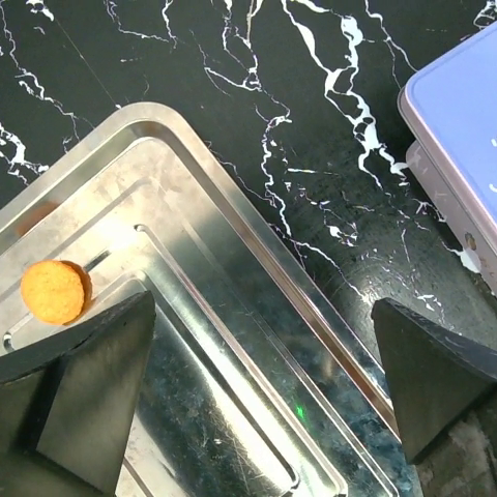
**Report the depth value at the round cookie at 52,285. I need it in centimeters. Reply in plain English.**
The camera is separated from the round cookie at 52,285 by 26.6 cm.

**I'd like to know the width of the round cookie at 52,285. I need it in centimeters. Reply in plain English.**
Edge to edge, the round cookie at 52,285 spans 4.4 cm.

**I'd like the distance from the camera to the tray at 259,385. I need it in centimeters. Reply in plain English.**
The tray at 259,385 sits 26.0 cm from the camera.

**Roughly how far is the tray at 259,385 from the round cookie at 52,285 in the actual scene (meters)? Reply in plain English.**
The straight-line distance between the tray at 259,385 and the round cookie at 52,285 is 0.152 m.

